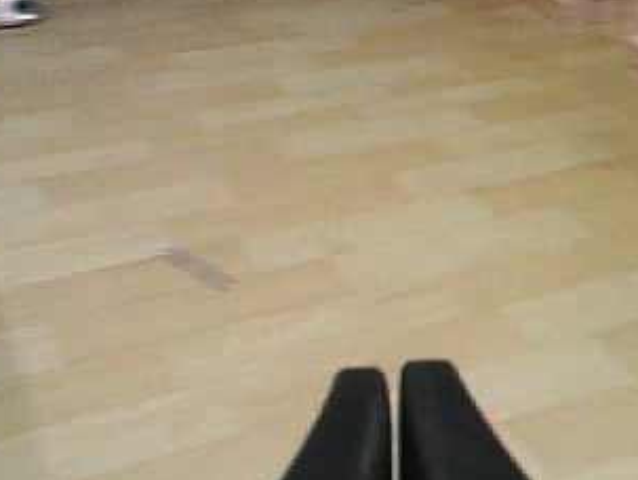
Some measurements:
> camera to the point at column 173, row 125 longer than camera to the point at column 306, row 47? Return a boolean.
false
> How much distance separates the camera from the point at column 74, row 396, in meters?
1.55
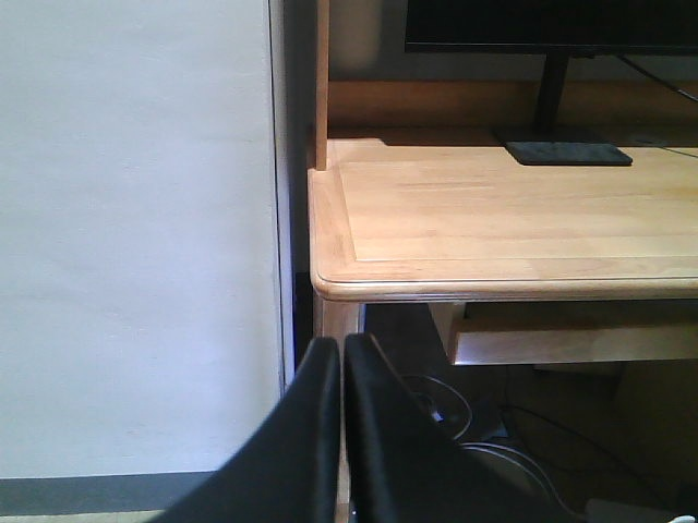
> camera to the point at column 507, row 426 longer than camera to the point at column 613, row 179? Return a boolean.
true
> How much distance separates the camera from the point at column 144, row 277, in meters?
0.83
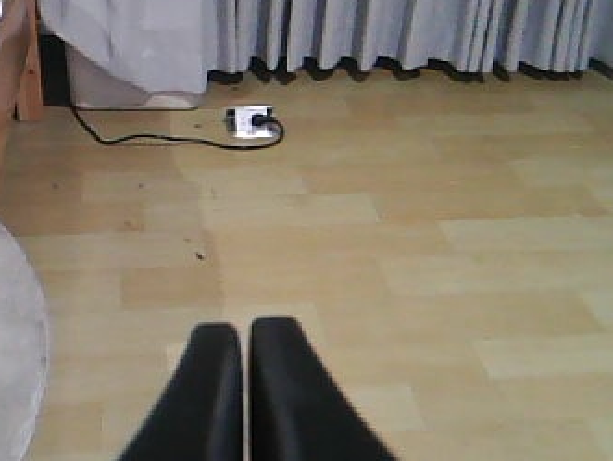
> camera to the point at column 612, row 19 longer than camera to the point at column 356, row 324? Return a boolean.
true
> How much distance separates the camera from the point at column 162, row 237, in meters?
1.81
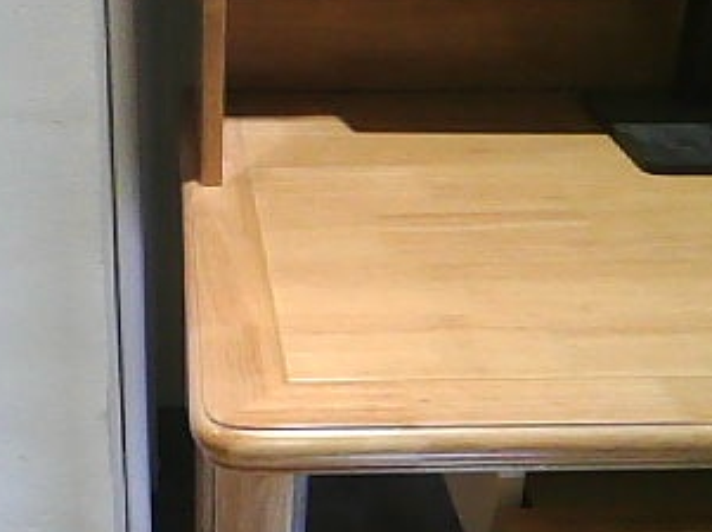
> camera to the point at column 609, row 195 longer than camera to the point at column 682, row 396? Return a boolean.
true
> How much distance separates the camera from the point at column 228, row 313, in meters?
0.61
